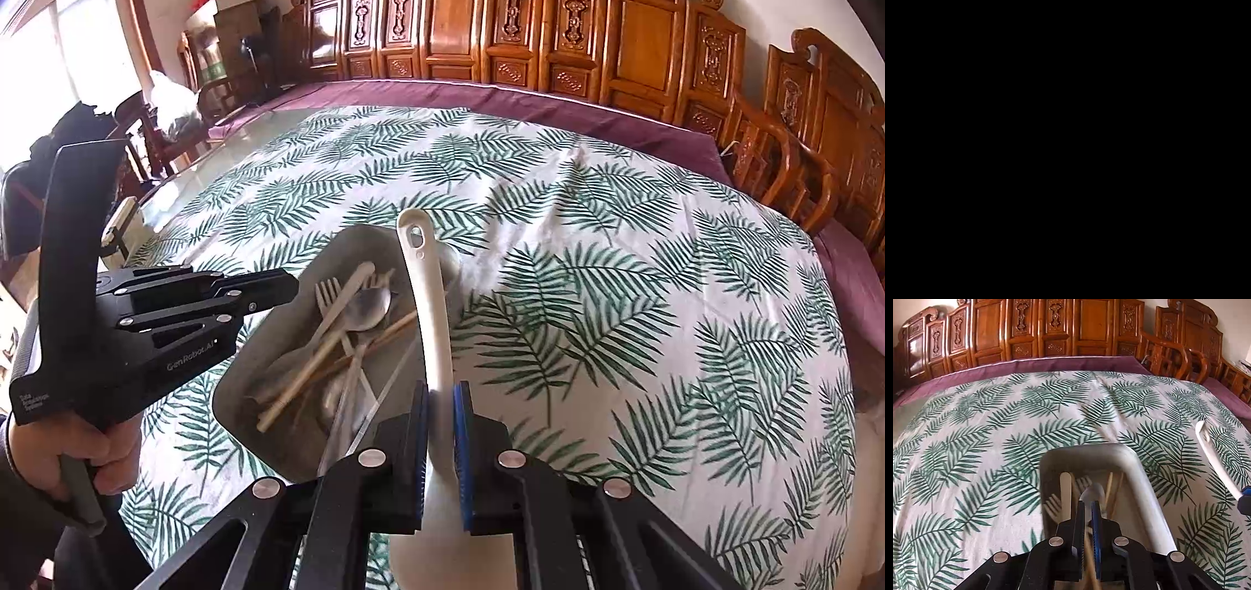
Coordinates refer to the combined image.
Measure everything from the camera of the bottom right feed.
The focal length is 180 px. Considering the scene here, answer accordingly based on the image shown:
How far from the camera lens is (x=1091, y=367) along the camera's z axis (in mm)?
895

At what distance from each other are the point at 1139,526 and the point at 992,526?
18.8 centimetres

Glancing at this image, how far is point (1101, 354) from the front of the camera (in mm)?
1081

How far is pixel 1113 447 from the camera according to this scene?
227 mm

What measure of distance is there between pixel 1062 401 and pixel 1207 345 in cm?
146.7

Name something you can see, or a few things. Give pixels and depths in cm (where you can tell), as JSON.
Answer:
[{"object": "grey rectangular tray", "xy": [1147, 488], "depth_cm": 18.5}, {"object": "metal spoon", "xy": [1094, 492]}, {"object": "leaf-print tablecloth", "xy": [972, 438], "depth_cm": 31.8}]

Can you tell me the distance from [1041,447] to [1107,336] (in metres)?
1.058

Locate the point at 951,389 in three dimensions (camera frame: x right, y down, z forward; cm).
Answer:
(-43.1, -20.6, 51.1)

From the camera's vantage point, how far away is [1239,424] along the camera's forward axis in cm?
40.1

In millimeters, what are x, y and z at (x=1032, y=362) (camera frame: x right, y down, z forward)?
(-245, -491, 970)

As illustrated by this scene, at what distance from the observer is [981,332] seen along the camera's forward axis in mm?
933

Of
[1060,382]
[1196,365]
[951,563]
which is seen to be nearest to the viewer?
[951,563]

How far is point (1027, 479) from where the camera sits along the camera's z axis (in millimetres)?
252

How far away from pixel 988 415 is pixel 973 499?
21.2 centimetres

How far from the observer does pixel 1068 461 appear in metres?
0.233

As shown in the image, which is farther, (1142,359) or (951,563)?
(1142,359)

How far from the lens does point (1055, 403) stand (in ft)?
1.326

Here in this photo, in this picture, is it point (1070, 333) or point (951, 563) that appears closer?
point (951, 563)
